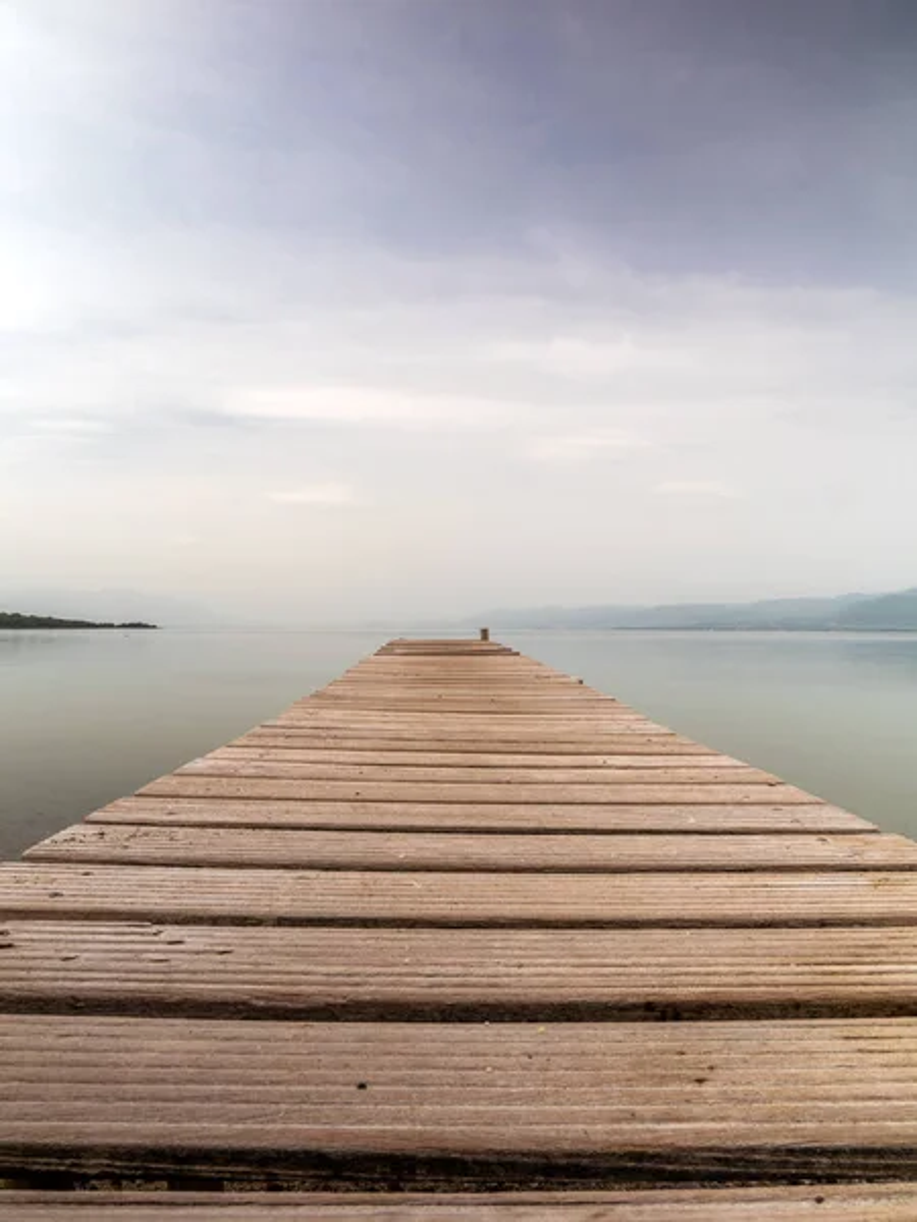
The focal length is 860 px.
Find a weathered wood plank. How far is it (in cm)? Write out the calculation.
Pixel: (479, 815)
Edge pixels: (94, 815), (871, 827)
Span in the image = sqrt((871 - 94)^2 + (827 - 815)^2) = 777 px
Actual span ≈ 119.0 cm
Depth = focal length * actual span / span in the image = 860 * 119.0 / 777 = 131.7 cm
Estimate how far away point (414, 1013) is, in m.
0.76
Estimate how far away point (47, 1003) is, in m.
0.76
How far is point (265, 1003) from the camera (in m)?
0.76
